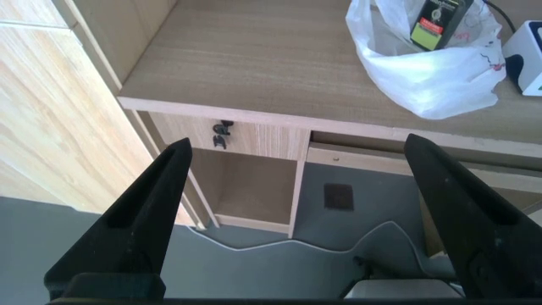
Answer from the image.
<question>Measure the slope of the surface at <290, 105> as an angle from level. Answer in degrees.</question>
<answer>0</answer>
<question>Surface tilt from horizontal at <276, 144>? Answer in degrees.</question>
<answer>89</answer>
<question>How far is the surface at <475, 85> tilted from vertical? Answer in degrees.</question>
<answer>30</answer>
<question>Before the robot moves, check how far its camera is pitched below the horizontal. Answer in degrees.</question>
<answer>56</answer>
